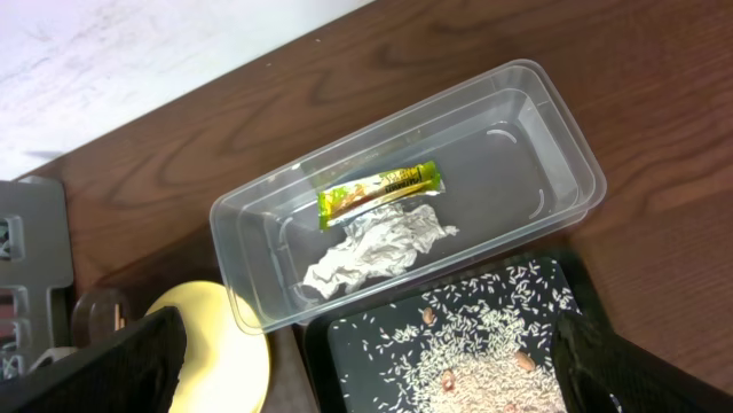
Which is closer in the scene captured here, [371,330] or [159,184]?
[371,330]

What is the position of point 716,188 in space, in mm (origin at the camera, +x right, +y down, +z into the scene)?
(320, -15, 334)

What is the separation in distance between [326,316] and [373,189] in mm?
147

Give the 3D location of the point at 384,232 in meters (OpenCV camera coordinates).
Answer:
(0.021, 0.028, 0.380)

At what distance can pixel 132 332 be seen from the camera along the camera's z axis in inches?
2.97

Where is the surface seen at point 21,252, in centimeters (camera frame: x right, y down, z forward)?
(-43.7, 6.1, 47.0)

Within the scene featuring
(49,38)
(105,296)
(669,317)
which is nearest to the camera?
(669,317)

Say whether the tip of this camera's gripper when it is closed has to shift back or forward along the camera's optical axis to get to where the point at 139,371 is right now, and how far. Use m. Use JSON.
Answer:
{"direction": "back", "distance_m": 0.018}

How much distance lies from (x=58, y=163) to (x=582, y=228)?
2.354ft

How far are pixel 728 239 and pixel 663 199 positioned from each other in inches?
2.28

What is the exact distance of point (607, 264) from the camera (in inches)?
13.61

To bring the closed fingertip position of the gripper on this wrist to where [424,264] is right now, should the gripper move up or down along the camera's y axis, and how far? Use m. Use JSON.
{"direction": "down", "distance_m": 0.025}

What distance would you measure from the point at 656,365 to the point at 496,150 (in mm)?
344

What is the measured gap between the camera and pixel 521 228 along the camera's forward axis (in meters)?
0.333

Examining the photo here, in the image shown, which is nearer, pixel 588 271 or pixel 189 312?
pixel 588 271

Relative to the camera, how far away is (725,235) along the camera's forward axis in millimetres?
326

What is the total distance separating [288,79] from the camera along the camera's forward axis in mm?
480

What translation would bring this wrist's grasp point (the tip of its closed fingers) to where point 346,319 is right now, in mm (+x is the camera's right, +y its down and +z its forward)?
(-18, 89, 306)

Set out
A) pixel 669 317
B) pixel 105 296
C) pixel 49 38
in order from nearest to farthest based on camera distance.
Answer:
pixel 669 317 < pixel 49 38 < pixel 105 296

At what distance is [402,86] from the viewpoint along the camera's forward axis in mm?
435

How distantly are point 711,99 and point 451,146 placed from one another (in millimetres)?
243

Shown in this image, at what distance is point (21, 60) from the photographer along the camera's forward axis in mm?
398

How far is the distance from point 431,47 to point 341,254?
261 mm

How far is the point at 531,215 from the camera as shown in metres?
0.363

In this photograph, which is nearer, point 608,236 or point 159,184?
point 608,236

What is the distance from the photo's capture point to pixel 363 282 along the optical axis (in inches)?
15.15

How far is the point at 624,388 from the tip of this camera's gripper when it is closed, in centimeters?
5.5
